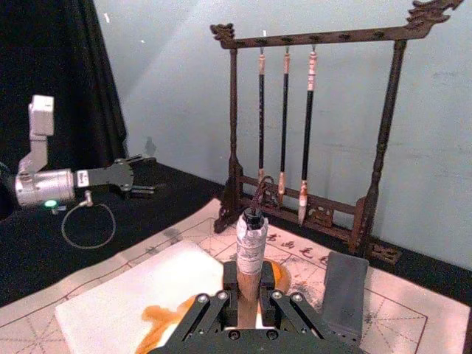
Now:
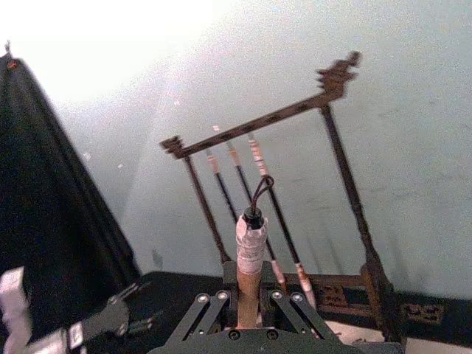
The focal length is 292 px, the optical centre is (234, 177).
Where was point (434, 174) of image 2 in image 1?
[453, 144]
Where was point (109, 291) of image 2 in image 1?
[94, 162]
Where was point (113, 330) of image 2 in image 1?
[118, 185]
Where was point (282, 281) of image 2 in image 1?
[282, 192]
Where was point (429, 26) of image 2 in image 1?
out of view
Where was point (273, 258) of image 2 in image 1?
[282, 171]
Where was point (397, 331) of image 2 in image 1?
[364, 256]
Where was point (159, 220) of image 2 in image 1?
[166, 109]
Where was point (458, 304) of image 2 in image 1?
[413, 254]
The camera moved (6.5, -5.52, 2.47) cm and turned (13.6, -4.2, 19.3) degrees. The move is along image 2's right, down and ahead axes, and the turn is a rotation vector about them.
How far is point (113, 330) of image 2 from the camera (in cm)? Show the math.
Match in image 1: (118, 185)
Lens distortion: small
With the camera's turn undone = (118, 185) rotated by (-13.6, 4.2, -19.3) degrees = (158, 290)
Parallax in x = 158 - 113 = 45 px
Pixels from centre = 158 - 234 = -76 px
Depth = (focal length * move right - pixels from centre * move ahead) / parallax = (292 * 6.5 - (-76) * 2.47) / 45 = (1898 - (-187.72)) / 45 = 2085.72 / 45 = 46.3 cm
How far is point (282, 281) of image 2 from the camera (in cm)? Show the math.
Match in image 1: (282, 192)
Lens distortion: small
With the camera's turn undone = (282, 192) rotated by (-13.6, 4.2, -19.3) degrees = (320, 241)
Parallax in y = 241 - 281 = -40 px
Pixels from centre = 241 - 177 = 64 px
Depth = (focal length * move down - pixels from centre * move ahead) / parallax = (292 * (-5.52) - 64 * 2.47) / (-40) = (-1611.84 - 158.08) / (-40) = -1769.92 / (-40) = 44.2 cm
